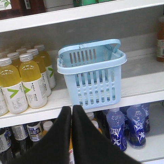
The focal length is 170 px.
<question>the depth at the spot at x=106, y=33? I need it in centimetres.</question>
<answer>~82.5 cm</answer>
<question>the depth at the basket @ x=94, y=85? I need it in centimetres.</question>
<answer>~48.3 cm</answer>
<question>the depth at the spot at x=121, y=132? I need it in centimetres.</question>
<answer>~70.5 cm</answer>
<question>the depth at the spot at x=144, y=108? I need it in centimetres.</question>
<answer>~73.0 cm</answer>
